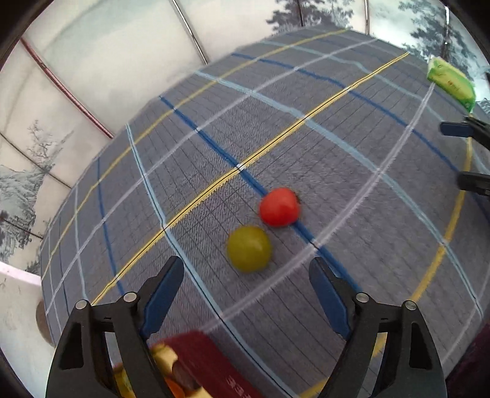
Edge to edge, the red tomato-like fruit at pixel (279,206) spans 34 millimetres.
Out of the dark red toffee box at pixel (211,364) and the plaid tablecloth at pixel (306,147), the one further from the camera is the plaid tablecloth.
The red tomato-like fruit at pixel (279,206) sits 143 millimetres from the camera.
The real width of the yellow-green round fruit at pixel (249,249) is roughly 34 millimetres.
